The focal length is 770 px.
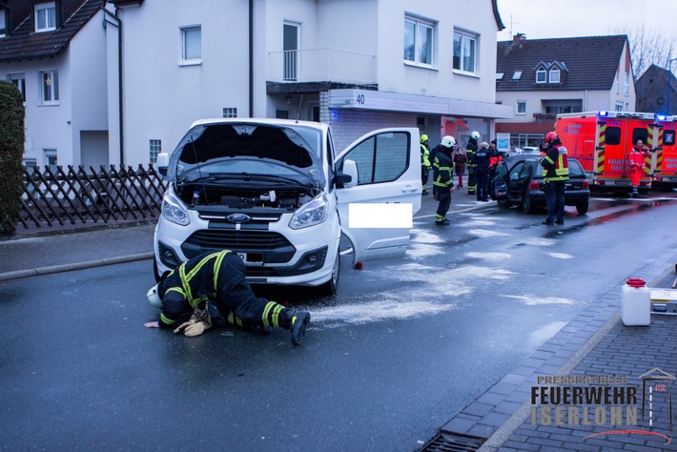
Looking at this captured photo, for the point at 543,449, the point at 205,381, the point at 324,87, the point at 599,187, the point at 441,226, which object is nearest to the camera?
the point at 543,449

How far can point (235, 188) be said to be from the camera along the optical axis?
877 cm

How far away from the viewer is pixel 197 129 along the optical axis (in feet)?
31.5

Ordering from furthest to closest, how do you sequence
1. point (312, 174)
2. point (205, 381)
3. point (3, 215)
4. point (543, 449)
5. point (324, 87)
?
point (324, 87) → point (3, 215) → point (312, 174) → point (205, 381) → point (543, 449)

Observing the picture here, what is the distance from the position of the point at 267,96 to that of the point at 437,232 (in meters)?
9.48

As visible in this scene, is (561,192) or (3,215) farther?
(561,192)

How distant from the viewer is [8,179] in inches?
515

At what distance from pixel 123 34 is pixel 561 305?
2186cm

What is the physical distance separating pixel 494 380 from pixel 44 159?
2747cm

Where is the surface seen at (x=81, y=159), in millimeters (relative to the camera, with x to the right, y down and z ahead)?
(-9836, -2536, 29562)

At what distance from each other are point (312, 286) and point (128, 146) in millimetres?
19712

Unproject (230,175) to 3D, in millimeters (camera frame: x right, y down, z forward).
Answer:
(-1256, -581, 8961)

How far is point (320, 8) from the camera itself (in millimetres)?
24969

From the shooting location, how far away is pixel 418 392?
589 centimetres

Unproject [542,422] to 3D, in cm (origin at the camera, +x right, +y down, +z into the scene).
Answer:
(132, 128, 501)

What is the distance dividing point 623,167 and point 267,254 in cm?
1996

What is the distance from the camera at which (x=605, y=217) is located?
18.7 meters

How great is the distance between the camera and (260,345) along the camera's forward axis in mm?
7078

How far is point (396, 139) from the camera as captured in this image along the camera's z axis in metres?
11.0

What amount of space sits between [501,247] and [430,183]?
14.5 metres

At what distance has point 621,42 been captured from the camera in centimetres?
5806

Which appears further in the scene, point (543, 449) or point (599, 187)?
point (599, 187)

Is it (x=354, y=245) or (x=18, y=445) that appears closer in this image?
(x=18, y=445)
